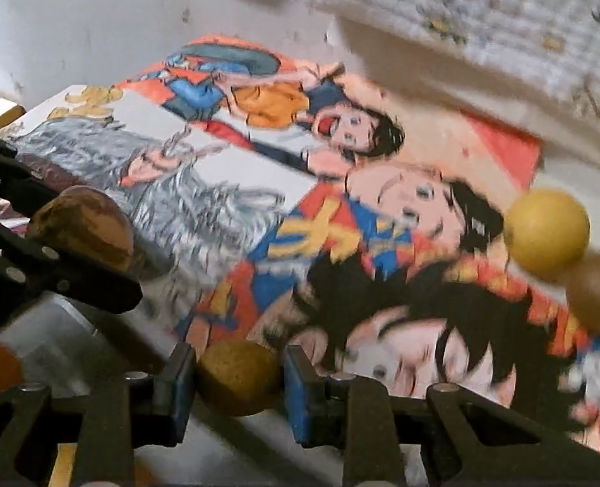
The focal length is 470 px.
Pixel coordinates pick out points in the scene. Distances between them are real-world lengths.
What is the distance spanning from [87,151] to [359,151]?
21.1 centimetres

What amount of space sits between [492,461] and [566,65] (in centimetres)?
33.1

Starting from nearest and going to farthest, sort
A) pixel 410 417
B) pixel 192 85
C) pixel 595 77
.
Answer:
pixel 410 417
pixel 595 77
pixel 192 85

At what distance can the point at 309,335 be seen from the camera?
0.802 ft

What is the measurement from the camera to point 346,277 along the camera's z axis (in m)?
0.27

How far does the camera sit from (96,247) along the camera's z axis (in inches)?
7.05

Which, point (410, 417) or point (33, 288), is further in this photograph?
point (33, 288)

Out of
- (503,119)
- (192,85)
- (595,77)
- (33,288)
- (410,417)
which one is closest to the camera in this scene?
(410,417)

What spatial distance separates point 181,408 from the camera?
0.10m

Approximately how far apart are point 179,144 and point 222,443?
0.772 ft

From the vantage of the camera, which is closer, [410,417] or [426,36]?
[410,417]

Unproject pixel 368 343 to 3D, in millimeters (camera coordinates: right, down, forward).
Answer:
(36, 52, 241)

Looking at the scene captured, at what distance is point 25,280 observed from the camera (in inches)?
5.11

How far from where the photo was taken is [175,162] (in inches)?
13.20

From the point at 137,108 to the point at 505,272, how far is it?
31.2 cm

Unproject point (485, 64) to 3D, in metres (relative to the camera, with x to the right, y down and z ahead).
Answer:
(0.146, -0.136, 0.326)

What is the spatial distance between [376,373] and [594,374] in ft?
0.45

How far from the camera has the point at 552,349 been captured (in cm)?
24.4

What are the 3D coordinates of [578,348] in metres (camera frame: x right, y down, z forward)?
(0.170, 0.062, 0.245)

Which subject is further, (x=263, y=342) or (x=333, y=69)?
(x=333, y=69)

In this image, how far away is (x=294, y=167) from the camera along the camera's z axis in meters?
0.35

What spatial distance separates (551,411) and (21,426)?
24.3 cm

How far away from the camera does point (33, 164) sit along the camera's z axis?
306mm
